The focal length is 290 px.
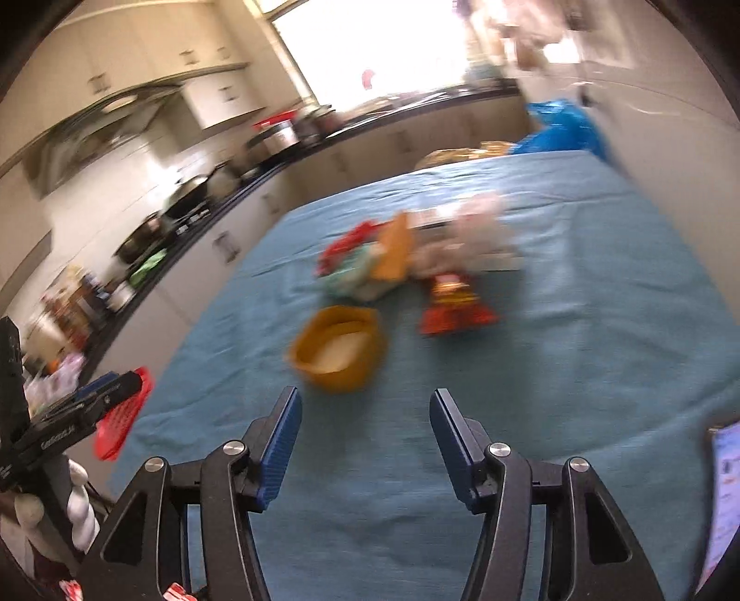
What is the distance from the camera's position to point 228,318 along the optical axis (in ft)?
1.261

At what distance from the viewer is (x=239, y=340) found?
328 millimetres

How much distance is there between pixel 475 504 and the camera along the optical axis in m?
0.062

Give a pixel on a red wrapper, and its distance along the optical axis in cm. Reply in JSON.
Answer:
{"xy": [456, 303], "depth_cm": 19.0}

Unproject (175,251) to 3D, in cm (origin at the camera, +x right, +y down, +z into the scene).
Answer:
(-74.3, -26.6, 91.7)

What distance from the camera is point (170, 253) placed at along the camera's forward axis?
3.011 feet

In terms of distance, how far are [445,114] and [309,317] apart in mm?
1392

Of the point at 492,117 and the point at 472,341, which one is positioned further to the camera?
the point at 492,117

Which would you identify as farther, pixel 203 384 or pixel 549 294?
pixel 203 384

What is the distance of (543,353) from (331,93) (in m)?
2.227

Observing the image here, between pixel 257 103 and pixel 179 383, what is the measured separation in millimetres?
2207

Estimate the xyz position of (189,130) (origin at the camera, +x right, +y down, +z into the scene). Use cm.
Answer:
(-108.9, -117.2, 121.8)

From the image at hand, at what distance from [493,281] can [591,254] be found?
0.355 ft

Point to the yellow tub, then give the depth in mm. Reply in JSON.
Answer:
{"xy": [340, 347], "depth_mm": 235}

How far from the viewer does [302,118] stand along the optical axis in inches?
62.12

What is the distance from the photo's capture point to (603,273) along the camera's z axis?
7.03 inches

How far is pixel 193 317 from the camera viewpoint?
3.220 ft

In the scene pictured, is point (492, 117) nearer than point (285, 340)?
No

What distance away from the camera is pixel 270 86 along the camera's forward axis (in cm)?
154.0
